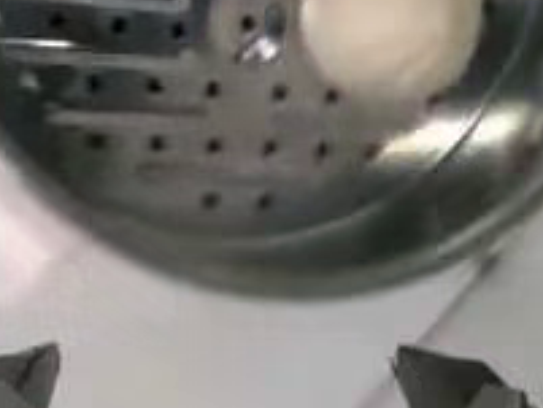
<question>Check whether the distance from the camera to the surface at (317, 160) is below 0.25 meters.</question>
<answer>no</answer>
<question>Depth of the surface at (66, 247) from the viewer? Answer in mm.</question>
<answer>Estimated at 292 millimeters.</answer>
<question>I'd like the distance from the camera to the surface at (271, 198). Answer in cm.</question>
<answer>38.1 centimeters or so.</answer>
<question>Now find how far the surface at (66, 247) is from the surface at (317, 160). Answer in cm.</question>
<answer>13.2 centimeters or so.</answer>
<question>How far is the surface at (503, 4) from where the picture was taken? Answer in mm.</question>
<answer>Looks like 403 millimeters.</answer>
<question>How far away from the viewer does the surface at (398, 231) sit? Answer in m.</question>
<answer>The camera is 0.354 meters from the surface at (398, 231).</answer>
